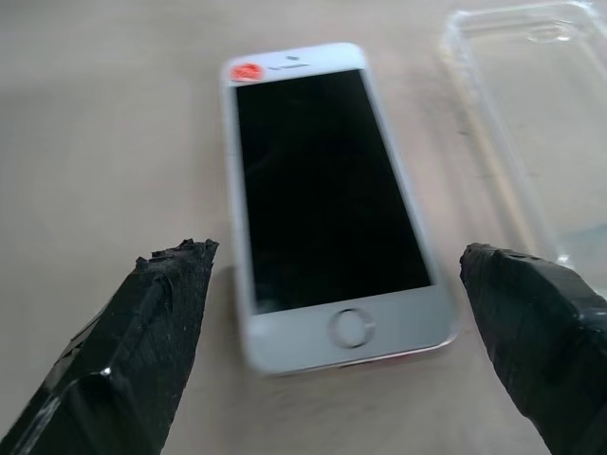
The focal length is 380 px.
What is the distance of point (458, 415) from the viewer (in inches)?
3.49

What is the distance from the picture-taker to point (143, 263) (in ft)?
0.259

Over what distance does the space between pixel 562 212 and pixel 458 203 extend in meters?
0.031

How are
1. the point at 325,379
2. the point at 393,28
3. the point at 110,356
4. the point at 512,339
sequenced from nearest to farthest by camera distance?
the point at 110,356
the point at 512,339
the point at 325,379
the point at 393,28

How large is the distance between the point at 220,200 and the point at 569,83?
0.132m

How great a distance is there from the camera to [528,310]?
0.071m

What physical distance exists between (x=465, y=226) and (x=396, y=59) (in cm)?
7.2

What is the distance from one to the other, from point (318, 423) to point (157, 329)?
1.97 inches

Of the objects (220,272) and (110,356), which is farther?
(220,272)

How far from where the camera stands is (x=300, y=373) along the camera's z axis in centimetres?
9.6

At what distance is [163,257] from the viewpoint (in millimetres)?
87

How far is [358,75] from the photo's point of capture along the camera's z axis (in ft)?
0.454

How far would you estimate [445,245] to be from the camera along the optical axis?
0.369 ft

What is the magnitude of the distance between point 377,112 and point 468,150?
0.108 ft

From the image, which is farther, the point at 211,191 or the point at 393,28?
the point at 393,28

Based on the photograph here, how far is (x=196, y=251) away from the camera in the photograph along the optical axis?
3.69 inches

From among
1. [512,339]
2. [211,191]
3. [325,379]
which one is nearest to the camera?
[512,339]

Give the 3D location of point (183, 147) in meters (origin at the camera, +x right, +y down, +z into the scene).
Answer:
(-0.040, -0.028, 0.130)

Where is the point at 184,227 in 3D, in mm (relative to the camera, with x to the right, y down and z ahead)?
(-35, 0, 117)

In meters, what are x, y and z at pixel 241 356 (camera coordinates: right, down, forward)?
(-0.015, 0.034, 0.099)

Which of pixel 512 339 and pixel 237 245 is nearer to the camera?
pixel 512 339

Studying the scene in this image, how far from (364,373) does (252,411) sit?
0.099ft

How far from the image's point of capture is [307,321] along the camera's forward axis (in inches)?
3.80
